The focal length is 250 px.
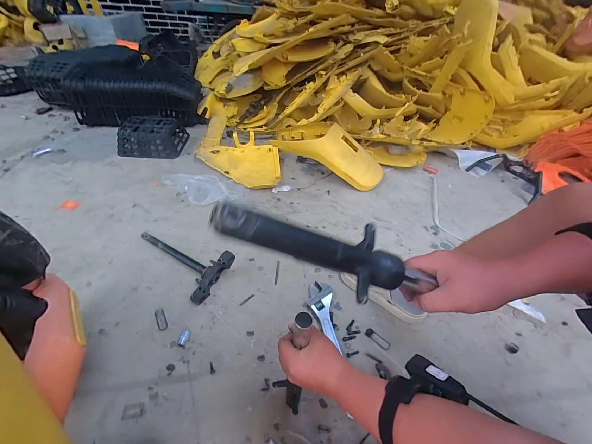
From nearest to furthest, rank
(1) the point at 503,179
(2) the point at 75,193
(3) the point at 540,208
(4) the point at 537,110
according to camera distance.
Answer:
(3) the point at 540,208, (2) the point at 75,193, (1) the point at 503,179, (4) the point at 537,110

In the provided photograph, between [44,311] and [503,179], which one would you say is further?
[503,179]

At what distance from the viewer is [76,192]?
105.8 cm

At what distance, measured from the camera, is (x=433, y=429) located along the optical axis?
248 mm

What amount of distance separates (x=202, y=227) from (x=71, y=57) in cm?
147.5

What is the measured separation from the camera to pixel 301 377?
0.375m

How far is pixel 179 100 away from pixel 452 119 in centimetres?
155.1

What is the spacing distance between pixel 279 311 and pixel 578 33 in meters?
2.445

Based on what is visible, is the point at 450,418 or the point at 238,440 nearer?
the point at 450,418

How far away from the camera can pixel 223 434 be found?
54.5 cm

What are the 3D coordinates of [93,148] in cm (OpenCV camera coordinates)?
(-106.5, -38.7, 132.8)

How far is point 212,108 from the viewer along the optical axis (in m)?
1.546

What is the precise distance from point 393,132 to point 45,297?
63.88 inches

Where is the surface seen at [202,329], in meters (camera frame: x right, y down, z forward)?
(-0.262, 0.304, 0.712)

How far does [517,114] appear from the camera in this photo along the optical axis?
1539 mm

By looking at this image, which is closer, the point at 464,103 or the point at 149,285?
the point at 149,285

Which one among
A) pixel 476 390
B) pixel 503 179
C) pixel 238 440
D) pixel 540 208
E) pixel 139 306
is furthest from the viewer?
pixel 503 179

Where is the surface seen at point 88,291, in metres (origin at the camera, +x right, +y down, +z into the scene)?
(-0.620, 0.208, 0.757)

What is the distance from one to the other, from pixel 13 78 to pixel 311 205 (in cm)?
231.9

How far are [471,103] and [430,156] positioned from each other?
1.243 ft

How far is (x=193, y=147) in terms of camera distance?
1399 millimetres

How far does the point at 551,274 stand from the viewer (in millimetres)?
284

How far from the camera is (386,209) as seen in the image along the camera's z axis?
3.632 ft
